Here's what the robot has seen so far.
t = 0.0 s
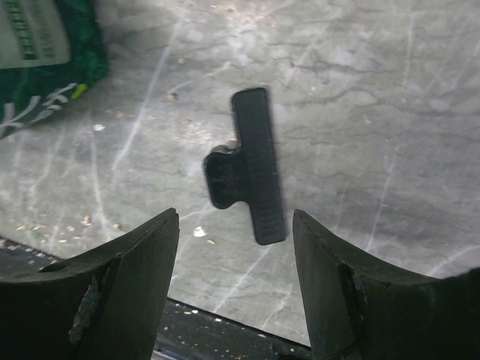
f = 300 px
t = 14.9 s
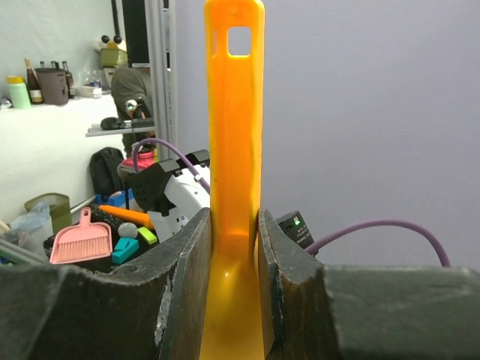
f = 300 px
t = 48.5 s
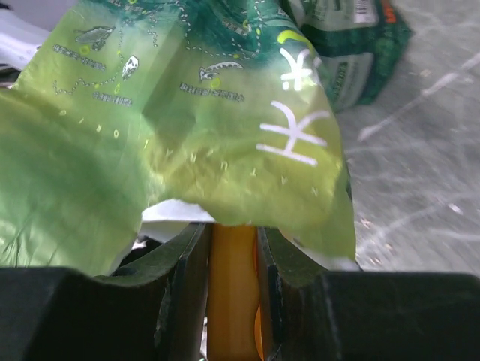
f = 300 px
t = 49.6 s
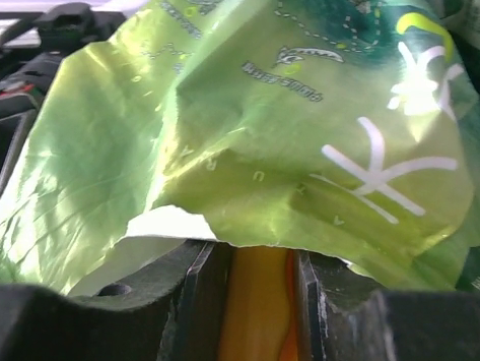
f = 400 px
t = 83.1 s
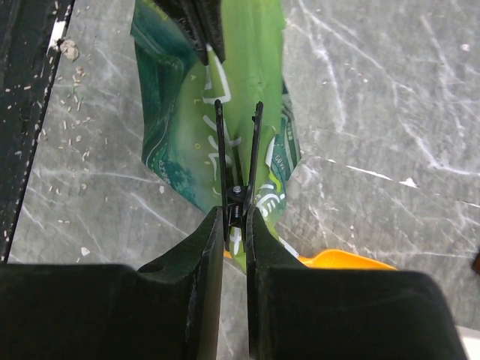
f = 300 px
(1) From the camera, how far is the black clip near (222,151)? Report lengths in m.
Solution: 0.149
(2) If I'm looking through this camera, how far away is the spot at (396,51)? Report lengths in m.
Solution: 0.344
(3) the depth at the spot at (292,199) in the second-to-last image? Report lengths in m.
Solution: 0.109
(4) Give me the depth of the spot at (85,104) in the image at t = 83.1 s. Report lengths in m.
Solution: 0.304
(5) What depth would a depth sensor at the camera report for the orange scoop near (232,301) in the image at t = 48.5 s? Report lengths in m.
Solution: 0.105
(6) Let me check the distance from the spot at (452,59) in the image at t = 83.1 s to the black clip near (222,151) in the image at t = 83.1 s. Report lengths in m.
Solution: 0.358
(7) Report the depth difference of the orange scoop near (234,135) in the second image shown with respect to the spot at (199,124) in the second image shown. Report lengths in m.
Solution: -0.643
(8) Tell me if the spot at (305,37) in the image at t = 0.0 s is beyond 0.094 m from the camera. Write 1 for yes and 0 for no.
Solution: 1
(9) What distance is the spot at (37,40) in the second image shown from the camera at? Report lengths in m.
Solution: 2.269
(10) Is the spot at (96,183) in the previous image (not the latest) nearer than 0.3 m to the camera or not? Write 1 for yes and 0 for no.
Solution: 1
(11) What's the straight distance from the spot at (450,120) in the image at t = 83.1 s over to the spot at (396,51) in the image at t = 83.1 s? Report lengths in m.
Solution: 0.109
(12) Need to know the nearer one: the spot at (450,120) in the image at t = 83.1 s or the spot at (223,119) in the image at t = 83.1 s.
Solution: spot at (223,119) in the image at t = 83.1 s
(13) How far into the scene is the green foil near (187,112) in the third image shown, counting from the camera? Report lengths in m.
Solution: 0.138
